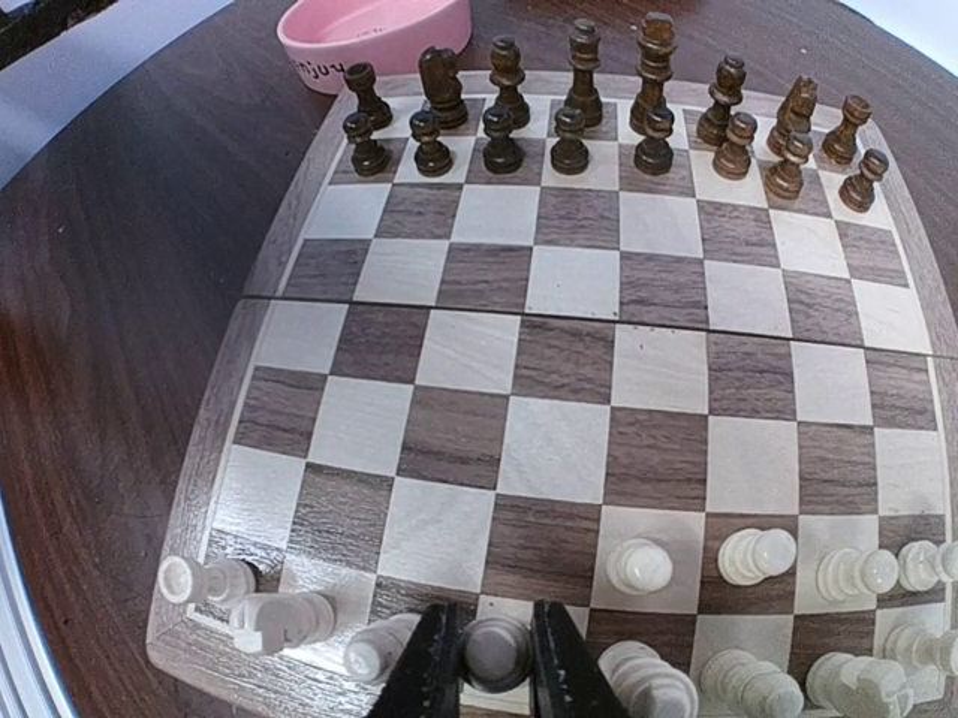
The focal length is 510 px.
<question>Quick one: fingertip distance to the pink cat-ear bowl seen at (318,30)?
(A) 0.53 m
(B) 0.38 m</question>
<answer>B</answer>
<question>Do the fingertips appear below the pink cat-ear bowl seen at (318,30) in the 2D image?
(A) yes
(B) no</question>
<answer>A</answer>
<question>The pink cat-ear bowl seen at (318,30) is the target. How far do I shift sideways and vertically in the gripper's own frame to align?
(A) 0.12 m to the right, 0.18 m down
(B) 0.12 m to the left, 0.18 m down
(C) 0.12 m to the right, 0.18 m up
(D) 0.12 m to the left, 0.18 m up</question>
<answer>D</answer>
